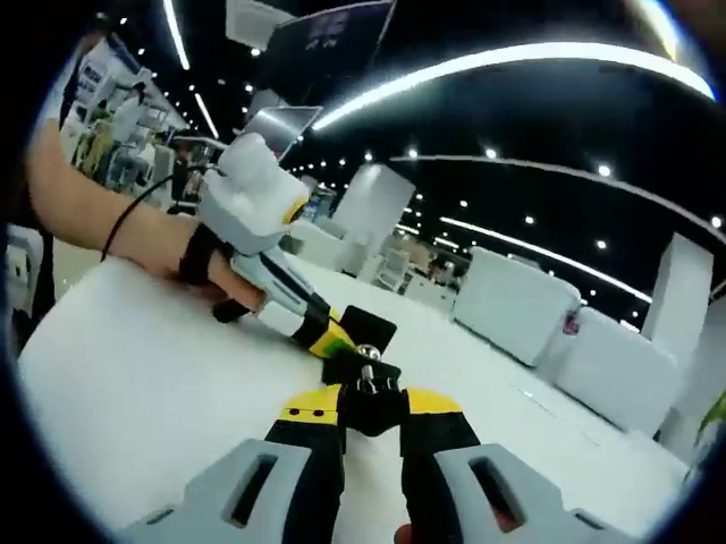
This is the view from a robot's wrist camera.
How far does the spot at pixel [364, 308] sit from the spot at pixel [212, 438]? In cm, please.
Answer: approximately 36.6 cm
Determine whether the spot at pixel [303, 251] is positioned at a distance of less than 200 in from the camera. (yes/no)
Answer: yes
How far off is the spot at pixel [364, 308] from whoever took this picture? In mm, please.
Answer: approximately 431 mm
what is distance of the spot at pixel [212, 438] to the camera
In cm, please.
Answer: approximately 6.9 cm
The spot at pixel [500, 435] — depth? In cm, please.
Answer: approximately 17.8 cm
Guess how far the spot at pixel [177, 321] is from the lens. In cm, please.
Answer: approximately 12.4 cm
